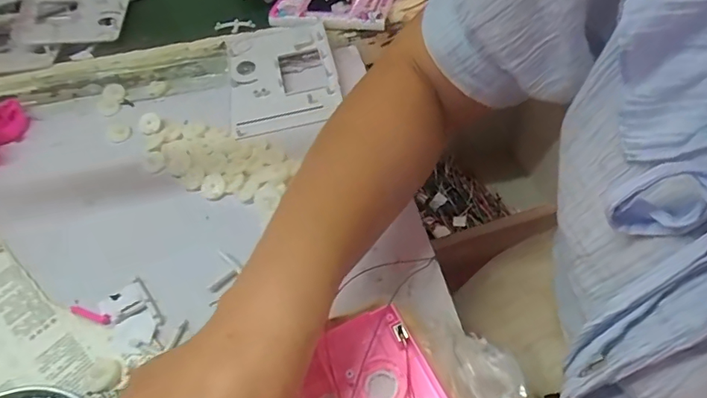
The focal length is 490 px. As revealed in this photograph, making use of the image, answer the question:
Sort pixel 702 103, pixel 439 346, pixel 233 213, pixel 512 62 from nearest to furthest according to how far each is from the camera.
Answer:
1. pixel 702 103
2. pixel 512 62
3. pixel 439 346
4. pixel 233 213

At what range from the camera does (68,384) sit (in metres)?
0.34

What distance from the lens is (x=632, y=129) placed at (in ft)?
0.77

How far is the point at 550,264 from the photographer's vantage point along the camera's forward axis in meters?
0.43

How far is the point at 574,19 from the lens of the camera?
241mm

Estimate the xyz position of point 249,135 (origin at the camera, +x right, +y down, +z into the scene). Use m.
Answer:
(-0.103, -0.063, 0.483)

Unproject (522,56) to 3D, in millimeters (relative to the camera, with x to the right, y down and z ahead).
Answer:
(96, -81, 272)

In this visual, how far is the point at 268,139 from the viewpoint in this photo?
477 millimetres

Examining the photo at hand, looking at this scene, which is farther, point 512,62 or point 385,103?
point 385,103

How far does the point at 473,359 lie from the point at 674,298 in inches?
4.64

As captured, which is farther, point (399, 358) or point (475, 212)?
point (475, 212)

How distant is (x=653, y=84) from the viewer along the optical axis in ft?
0.72

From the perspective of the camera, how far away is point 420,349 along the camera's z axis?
0.30m

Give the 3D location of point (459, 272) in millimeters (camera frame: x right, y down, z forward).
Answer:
(167, 116, 768)

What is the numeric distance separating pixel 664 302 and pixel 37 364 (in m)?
0.40

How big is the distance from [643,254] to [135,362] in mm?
326

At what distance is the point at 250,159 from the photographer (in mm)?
454

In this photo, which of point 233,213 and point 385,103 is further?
point 233,213

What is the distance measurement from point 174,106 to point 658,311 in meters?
0.47

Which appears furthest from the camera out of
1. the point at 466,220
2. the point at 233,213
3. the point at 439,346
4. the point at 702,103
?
the point at 466,220

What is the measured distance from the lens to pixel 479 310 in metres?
0.45

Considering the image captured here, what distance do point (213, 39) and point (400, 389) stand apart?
0.46m

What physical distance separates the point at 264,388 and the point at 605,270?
0.19 meters
